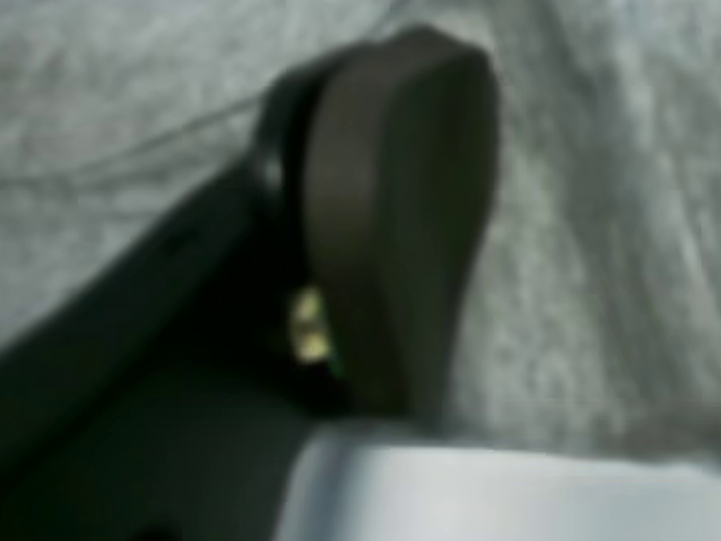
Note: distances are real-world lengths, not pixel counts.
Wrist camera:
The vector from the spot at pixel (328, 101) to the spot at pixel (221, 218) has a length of 0.015 metres.
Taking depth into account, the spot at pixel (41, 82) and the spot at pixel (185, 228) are 0.054 metres apart.
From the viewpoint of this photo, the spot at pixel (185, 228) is 0.089 metres away.
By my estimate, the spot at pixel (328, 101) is 0.087 metres from the camera.
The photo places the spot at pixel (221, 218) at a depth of 0.090 metres.
